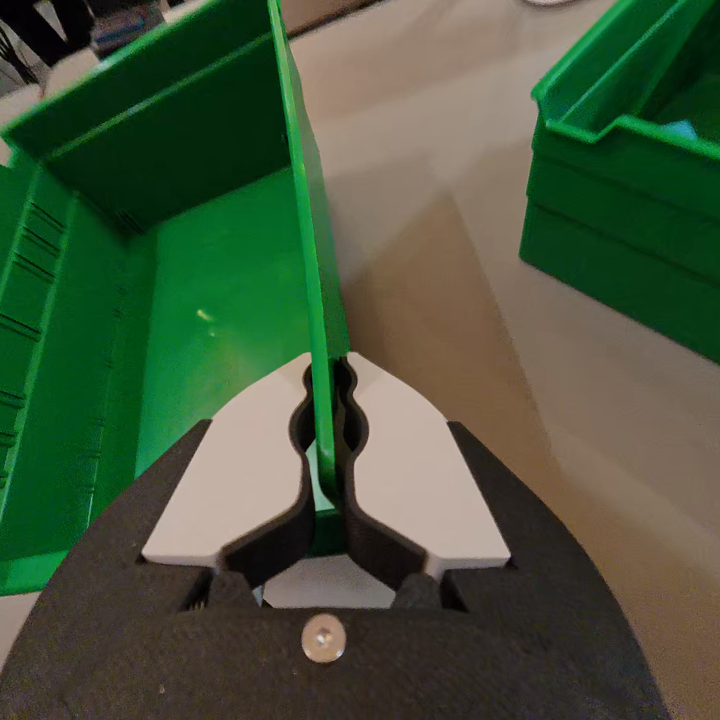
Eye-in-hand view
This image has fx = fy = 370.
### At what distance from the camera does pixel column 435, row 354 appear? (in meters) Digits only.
0.233

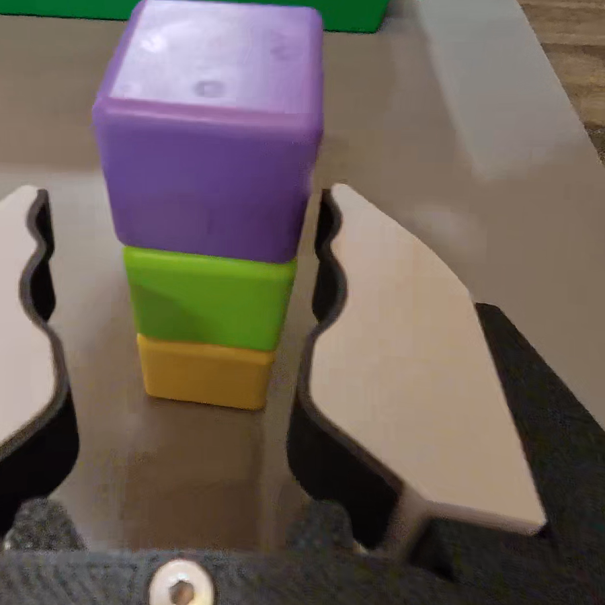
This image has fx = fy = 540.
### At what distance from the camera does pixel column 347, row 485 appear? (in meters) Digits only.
0.075

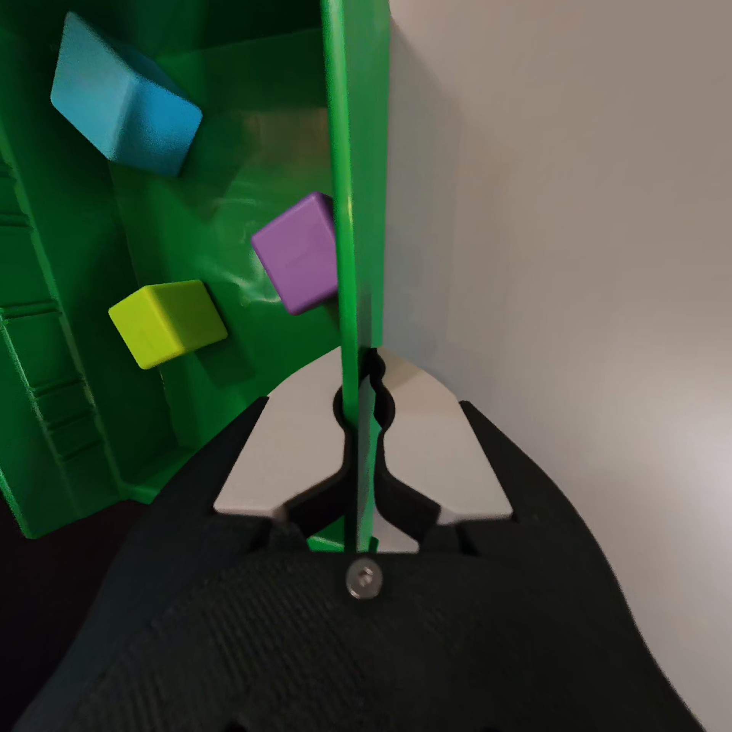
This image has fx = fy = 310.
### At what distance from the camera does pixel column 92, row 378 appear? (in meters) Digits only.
0.196

